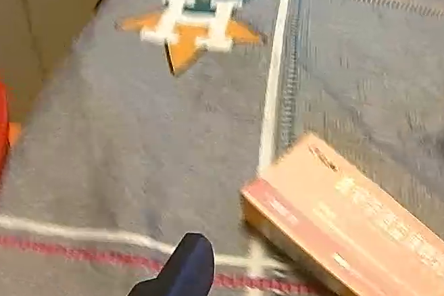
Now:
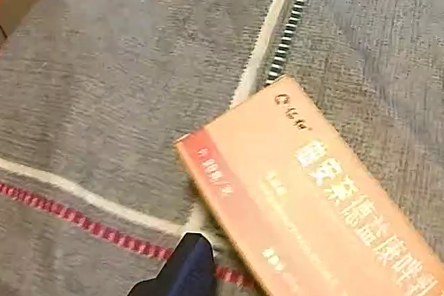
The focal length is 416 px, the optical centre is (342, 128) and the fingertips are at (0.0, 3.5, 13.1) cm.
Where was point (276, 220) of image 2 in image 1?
[335, 234]
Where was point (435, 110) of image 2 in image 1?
[410, 146]
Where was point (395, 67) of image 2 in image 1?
[374, 119]
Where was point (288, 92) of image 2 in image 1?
[316, 143]
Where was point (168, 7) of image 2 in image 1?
[181, 85]
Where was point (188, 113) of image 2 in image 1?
[225, 171]
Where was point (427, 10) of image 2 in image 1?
[387, 70]
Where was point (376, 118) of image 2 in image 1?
[371, 157]
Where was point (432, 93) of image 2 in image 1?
[405, 134]
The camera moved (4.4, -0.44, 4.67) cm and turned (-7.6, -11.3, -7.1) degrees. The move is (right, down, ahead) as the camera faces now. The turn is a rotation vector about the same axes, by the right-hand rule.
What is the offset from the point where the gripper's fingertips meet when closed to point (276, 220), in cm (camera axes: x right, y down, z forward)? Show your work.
Same point in image 1: (335, 234)
Lens distortion: small
With the camera's turn undone = (335, 234) rotated by (7.6, 11.3, 7.1) degrees = (407, 181)
Disparity in x = 407 - 276 = 131 px
Pixels from centre = 407 - 342 = 65 px
Depth = (focal length * move right - pixels from centre * move ahead) / disparity = (416 * 4.4 - 65 * 4.67) / 131 = (1830.4 - 303.55) / 131 = 1526.85 / 131 = 11.7 cm
Right of the camera = (x - centre x) * depth / focal length = (276 - 342) * 11.7 / 416 = -1.9 cm
Down from the camera = (y - centre y) * depth / focal length = (220 - 128) * 11.7 / 416 = 2.6 cm
Offset = (right, down, depth) - fingertips = (-1.9, 2.6, 11.7) - (0.0, 3.5, 13.1) = (-1.9, -0.9, -1.4) cm
If I closed now, would that point be between the fingertips? maybe
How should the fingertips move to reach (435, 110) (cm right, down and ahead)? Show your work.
Same point in image 1: (410, 146)
Lens distortion: small
With the camera's turn undone = (410, 146) rotated by (7.6, 11.3, 7.1) degrees = (499, 104)
Disparity in x = 499 - 435 = 64 px
Pixels from centre = 499 - 342 = 157 px
Depth = (focal length * move right - pixels from centre * move ahead) / disparity = (416 * 4.4 - 157 * 4.67) / 64 = (1830.4 - 733.19) / 64 = 1097.21 / 64 = 17.1 cm
Right of the camera = (x - centre x) * depth / focal length = (435 - 342) * 17.1 / 416 = 3.8 cm
Down from the camera = (y - centre y) * depth / focal length = (110 - 128) * 17.1 / 416 = -0.7 cm
Offset = (right, down, depth) - fingertips = (3.8, -0.7, 17.1) - (0.0, 3.5, 13.1) = (3.8, -4.2, 4.0) cm
If I closed now, would that point be between the fingertips? no
